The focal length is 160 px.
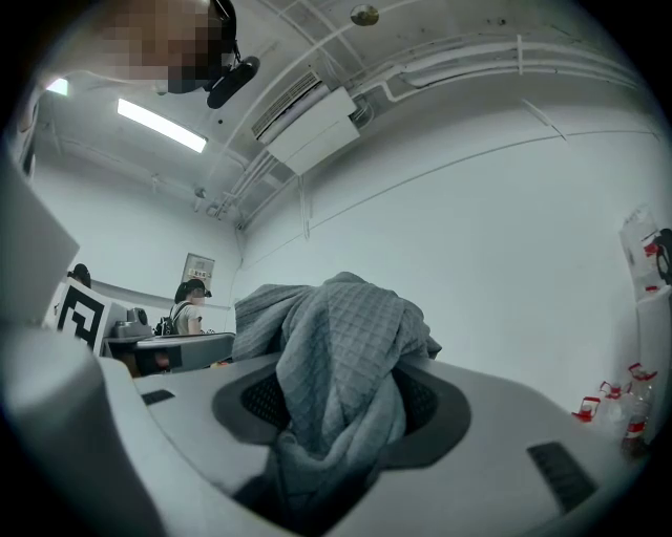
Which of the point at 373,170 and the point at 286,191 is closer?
the point at 373,170

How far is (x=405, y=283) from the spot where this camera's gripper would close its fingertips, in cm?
96.4

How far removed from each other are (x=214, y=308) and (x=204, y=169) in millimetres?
2103

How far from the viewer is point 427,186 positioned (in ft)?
3.347

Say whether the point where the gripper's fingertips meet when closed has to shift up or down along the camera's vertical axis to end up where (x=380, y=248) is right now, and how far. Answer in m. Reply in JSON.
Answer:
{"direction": "up", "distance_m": 0.204}

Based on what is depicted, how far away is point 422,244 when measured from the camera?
95.8 centimetres

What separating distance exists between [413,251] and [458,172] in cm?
71.2

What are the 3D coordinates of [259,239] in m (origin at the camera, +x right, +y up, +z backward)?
(-1.261, 0.467, -2.385)

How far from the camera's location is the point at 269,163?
1753 millimetres

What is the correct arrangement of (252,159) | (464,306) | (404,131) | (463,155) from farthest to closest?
(252,159)
(404,131)
(463,155)
(464,306)

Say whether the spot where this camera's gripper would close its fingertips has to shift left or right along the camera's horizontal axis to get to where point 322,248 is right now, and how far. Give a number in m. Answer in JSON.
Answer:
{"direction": "left", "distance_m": 0.137}

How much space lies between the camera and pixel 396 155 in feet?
4.146

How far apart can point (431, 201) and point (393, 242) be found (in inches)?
16.04

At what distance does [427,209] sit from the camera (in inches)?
38.91

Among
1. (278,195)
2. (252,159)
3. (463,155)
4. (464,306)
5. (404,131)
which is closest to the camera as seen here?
(464,306)

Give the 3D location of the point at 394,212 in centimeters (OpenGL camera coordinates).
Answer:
(43.0, 43.1, -114.0)

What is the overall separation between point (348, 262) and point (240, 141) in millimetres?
2126

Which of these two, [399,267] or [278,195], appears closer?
[399,267]

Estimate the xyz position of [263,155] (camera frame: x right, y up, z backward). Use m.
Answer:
(-0.954, 1.437, -1.656)

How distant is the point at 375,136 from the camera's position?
4.930ft

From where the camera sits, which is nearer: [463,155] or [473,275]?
[473,275]

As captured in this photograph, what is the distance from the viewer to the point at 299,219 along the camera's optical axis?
1842 millimetres

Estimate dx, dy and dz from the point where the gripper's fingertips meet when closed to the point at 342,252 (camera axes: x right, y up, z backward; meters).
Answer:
(0.047, 0.191, -1.224)

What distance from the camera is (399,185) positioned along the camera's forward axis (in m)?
1.169

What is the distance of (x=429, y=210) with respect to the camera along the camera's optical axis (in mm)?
977

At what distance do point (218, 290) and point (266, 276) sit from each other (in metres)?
1.028

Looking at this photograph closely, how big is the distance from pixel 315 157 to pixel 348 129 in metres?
0.472
